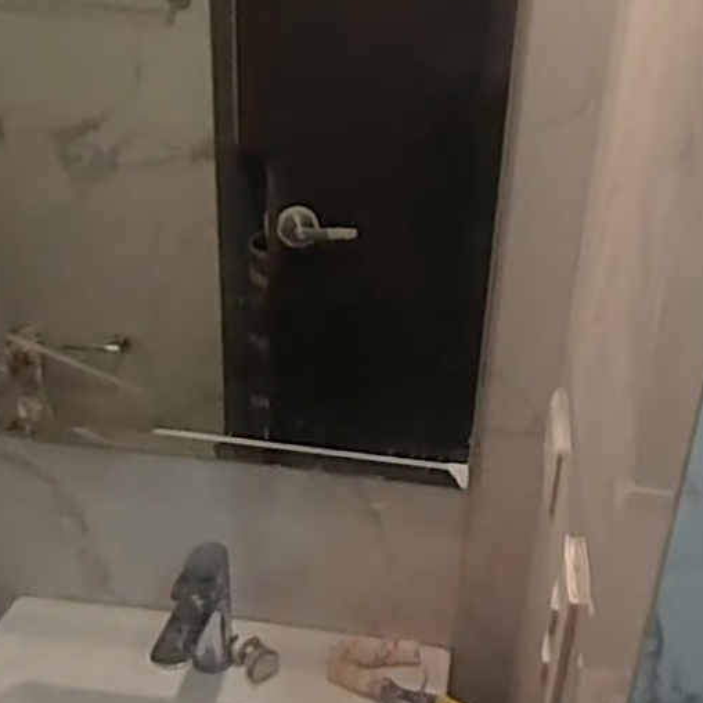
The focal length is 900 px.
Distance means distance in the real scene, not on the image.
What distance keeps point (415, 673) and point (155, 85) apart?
1661 millimetres

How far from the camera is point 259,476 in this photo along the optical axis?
1085 mm

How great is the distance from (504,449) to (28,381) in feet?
6.200

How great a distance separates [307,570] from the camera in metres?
1.126

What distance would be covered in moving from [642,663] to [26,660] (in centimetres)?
94.1

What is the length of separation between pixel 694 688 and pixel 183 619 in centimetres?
72.9

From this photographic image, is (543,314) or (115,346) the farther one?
(115,346)

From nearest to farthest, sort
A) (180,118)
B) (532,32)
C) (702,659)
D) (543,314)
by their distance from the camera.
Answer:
1. (702,659)
2. (532,32)
3. (543,314)
4. (180,118)

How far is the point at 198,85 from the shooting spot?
2256 millimetres

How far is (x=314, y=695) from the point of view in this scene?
3.600 feet

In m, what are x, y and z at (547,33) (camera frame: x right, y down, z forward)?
(0.179, -0.290, 0.809)

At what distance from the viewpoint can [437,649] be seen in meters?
1.115

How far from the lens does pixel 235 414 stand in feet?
9.041

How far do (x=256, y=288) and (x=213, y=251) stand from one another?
172 millimetres

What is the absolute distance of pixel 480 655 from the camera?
1103 millimetres

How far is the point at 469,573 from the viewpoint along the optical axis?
1.064m

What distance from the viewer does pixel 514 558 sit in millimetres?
1020

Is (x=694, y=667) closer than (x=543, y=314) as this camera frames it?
Yes

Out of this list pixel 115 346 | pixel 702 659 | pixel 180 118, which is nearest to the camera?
pixel 702 659

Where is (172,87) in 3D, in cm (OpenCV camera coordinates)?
(-42.5, -63.8, 226.7)

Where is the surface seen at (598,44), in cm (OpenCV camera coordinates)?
(22.7, -28.1, 80.8)

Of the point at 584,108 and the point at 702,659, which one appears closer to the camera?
the point at 702,659

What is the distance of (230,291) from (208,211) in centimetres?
23.2
